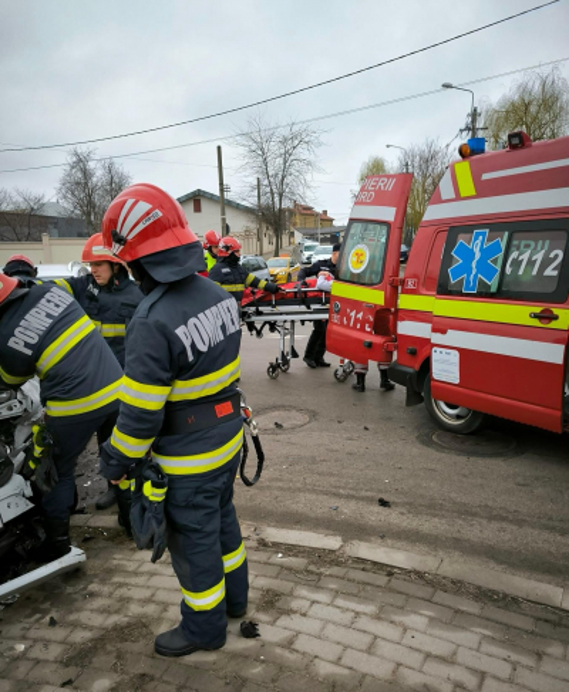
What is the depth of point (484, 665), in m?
2.383
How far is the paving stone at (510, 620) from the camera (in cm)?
269.3
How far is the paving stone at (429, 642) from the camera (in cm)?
250.8
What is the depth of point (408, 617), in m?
2.697
